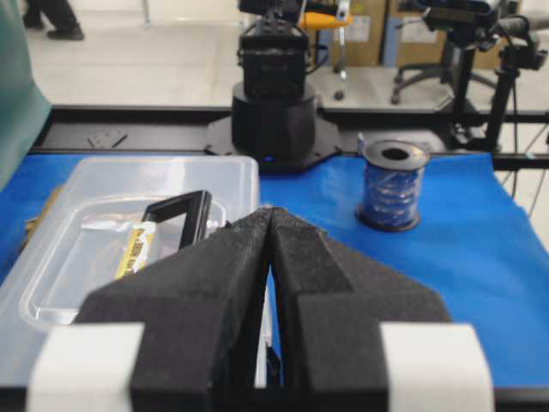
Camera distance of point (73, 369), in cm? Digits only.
5.6
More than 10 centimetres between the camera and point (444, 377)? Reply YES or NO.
NO
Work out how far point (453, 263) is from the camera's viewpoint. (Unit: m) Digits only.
0.112
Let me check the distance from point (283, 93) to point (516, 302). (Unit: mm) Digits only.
582
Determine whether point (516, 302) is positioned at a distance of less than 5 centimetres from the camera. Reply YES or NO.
NO
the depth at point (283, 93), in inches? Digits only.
25.7
